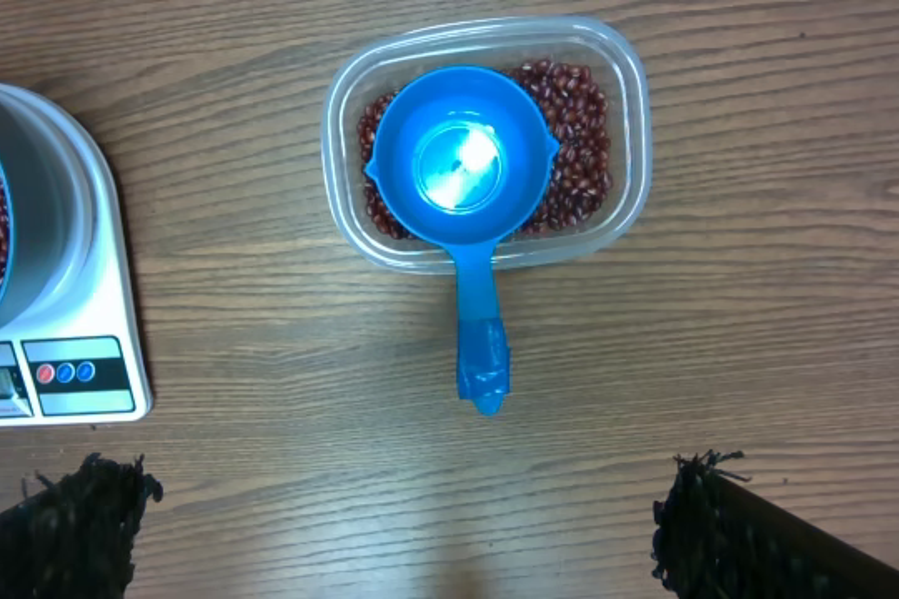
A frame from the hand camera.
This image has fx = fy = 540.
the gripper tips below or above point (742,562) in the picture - Above.
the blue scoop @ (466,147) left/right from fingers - 3.1 centimetres right.
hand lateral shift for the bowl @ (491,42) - 3.9 centimetres right.
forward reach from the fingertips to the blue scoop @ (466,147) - 23.5 centimetres.
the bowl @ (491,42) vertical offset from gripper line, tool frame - 7.5 centimetres up.
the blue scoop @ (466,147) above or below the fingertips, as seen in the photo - Above.
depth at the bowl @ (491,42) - 26.0 centimetres.
